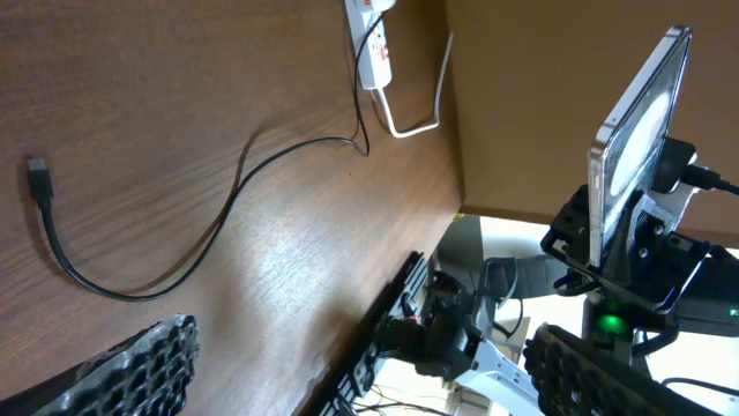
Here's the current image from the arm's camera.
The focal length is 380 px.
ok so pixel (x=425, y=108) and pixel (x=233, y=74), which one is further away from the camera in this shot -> Pixel (x=425, y=108)
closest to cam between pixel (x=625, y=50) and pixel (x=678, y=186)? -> Pixel (x=678, y=186)
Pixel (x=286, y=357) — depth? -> ~45.6 cm
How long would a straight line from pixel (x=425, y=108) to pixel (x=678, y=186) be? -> ~52.6 cm
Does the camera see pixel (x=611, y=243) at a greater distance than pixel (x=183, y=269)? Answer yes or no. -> No
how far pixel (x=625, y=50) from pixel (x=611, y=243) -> ~62.7 cm
